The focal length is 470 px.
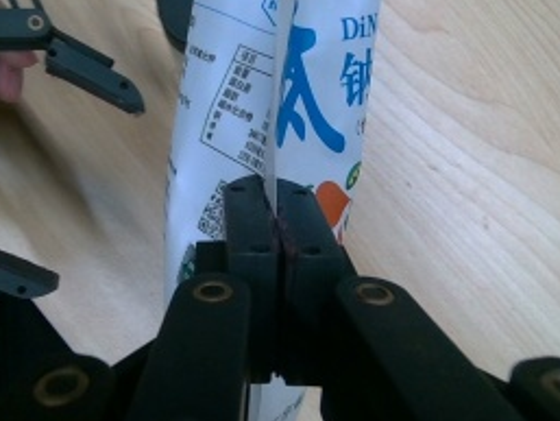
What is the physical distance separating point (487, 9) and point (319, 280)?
0.253 m

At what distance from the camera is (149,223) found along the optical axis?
24.8 centimetres

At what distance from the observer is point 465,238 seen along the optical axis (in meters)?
0.269

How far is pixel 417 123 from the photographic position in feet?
0.877

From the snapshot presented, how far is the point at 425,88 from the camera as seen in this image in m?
0.268

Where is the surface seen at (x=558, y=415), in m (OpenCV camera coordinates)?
(0.031, 0.023, 0.057)

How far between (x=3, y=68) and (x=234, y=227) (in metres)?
0.154

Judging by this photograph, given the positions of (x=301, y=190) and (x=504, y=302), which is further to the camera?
(x=504, y=302)

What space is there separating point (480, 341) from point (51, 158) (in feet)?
0.831

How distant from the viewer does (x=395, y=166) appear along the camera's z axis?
0.265 m

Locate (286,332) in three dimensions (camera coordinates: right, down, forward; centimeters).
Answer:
(0.1, 2.1, 8.3)

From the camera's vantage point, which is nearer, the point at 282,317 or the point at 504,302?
the point at 282,317

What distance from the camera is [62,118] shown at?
244 millimetres

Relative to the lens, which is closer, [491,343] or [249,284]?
[249,284]

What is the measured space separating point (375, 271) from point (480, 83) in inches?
4.66

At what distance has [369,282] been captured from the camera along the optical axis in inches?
3.05

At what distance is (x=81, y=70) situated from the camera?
6.91 inches
